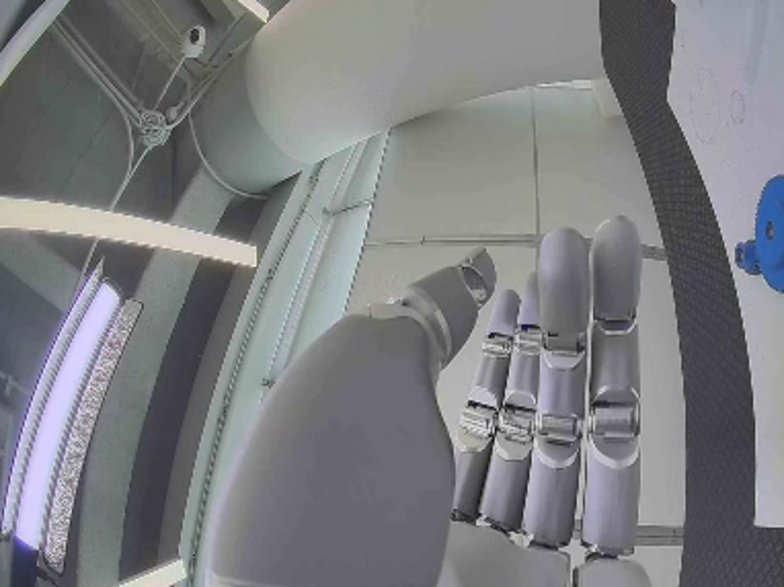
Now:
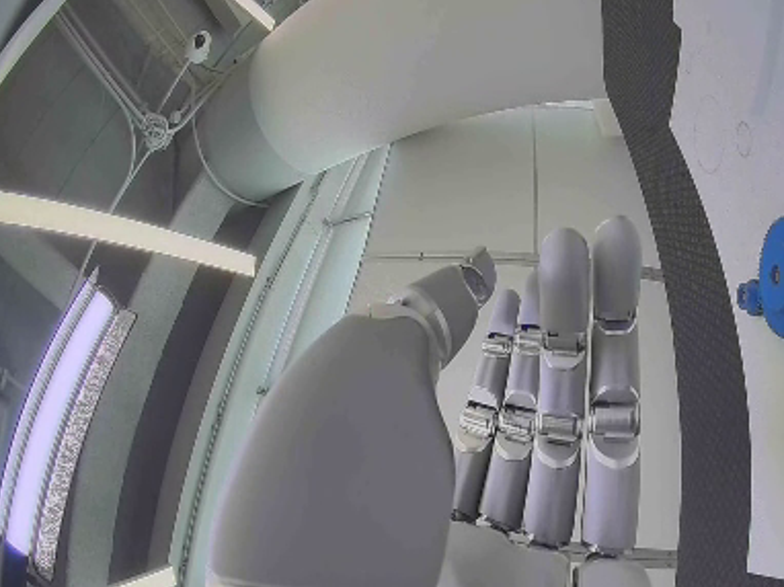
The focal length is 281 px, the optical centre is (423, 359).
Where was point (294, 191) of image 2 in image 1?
[293, 181]
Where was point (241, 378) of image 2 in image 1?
[245, 371]
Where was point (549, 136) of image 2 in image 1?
[547, 117]
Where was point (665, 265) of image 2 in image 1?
[666, 237]
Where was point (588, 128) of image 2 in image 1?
[587, 108]
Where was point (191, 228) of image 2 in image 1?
[192, 222]
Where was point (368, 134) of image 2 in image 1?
[365, 122]
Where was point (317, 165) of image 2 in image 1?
[315, 154]
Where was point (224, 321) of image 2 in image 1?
[227, 314]
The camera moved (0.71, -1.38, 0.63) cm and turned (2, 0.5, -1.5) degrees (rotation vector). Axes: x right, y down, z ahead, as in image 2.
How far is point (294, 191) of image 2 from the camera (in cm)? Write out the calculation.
In image 1: (293, 181)
Lens distortion: too large to triangulate
Depth ≈ 176.4 cm
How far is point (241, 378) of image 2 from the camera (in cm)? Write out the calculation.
In image 1: (245, 371)
Lens distortion: too large to triangulate
Depth ≈ 142.7 cm
